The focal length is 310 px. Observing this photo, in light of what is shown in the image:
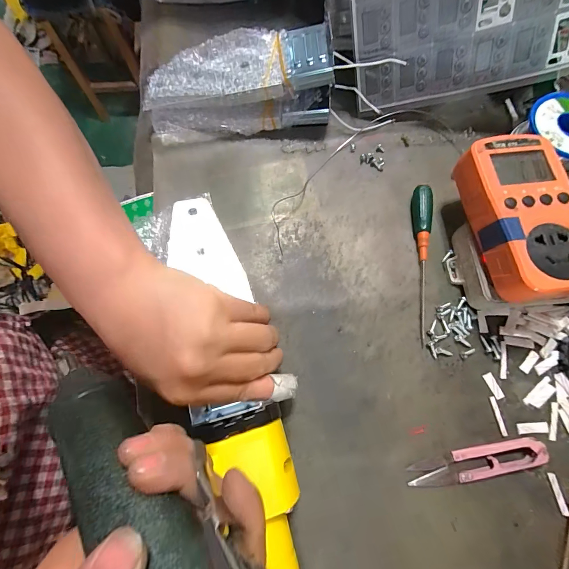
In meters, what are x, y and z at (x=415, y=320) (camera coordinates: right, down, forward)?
(0.112, 0.031, 0.269)

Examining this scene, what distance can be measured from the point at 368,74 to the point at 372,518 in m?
0.380

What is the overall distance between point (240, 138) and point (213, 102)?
0.039m

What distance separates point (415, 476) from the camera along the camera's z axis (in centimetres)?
23.4

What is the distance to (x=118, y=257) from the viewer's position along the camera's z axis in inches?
7.35

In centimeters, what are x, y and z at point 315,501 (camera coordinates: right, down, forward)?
(2.3, 15.6, 22.6)

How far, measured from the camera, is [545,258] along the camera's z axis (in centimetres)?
21.6

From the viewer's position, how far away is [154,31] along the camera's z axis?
1.262 feet

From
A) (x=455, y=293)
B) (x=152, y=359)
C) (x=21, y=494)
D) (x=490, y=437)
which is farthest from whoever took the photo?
(x=455, y=293)

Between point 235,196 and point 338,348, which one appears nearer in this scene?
point 338,348

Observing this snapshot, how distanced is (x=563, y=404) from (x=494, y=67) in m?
0.296

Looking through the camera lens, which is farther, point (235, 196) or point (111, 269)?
point (235, 196)

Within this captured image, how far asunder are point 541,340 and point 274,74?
1.066 ft

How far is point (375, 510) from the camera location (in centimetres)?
22.7

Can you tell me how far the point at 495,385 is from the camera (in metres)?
0.254

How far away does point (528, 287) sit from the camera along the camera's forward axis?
213 mm

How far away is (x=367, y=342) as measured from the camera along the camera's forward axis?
0.860ft

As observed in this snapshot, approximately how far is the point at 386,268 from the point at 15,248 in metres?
1.252

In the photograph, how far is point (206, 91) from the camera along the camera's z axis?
0.956ft

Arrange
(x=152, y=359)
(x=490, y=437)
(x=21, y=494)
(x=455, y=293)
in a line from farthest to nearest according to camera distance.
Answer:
1. (x=455, y=293)
2. (x=490, y=437)
3. (x=21, y=494)
4. (x=152, y=359)

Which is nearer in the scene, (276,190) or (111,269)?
(111,269)

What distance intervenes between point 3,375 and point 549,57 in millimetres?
480

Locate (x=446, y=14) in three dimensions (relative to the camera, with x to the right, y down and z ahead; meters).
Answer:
(0.137, -0.228, 0.264)
